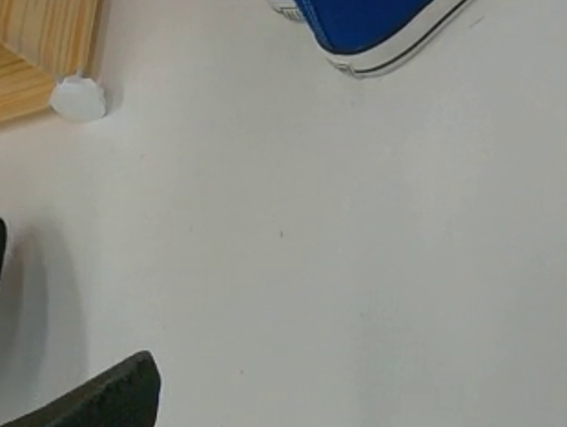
> Roughly how far is the point at (51,30) from the point at (392,283) in the actual scene? I need it in mm. Roughly is fine. Say it as you would aloud.
Two hundred ninety-six millimetres.
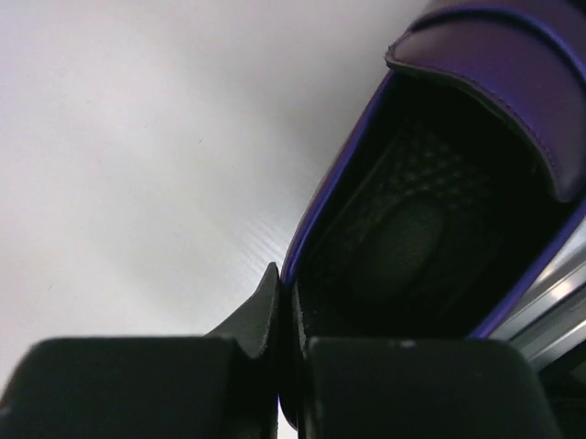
> Roughly how far is the point at (559,98) from the point at (83,161) in the actual scene? I need it in mm. Roughly is fine. Say it as you would aloud.
Two hundred sixty-three millimetres.
